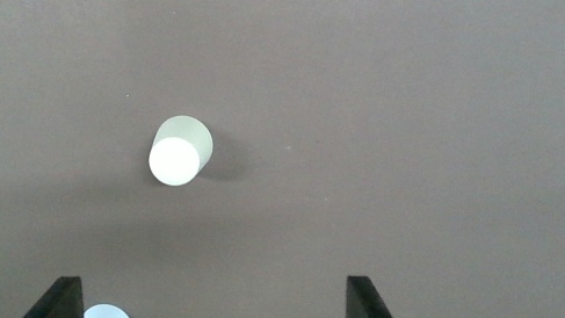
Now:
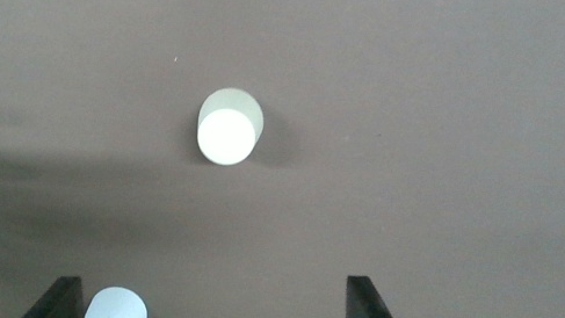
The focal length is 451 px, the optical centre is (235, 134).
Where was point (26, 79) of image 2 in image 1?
out of view
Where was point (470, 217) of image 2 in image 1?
[409, 206]
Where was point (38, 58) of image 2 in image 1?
[6, 107]
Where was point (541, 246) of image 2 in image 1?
[476, 225]
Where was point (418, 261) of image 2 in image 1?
[368, 251]
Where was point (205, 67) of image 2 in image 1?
[155, 99]
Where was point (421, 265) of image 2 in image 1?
[372, 253]
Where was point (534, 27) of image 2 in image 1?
[440, 31]
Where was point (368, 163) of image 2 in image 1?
[311, 167]
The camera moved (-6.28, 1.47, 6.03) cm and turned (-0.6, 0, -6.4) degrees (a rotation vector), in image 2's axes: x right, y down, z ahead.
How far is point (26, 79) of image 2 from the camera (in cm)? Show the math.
Match in image 1: out of view, so can't triangulate
Depth ≈ 52.5 cm
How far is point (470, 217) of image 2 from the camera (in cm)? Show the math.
Match in image 1: (409, 206)
Lens distortion: small
Without the rotation = (409, 206) rotated by (0.6, 0, 6.4) degrees = (400, 220)
Parallax in x = 400 - 470 = -70 px
Pixels from centre = 400 - 235 = 165 px
Depth = (focal length × move right - pixels from centre × move ahead) / parallax = (451 × (-6.28) - 165 × 6.03) / (-70) = (-2832.28 - 994.95) / (-70) = -3827.23 / (-70) = 54.7 cm
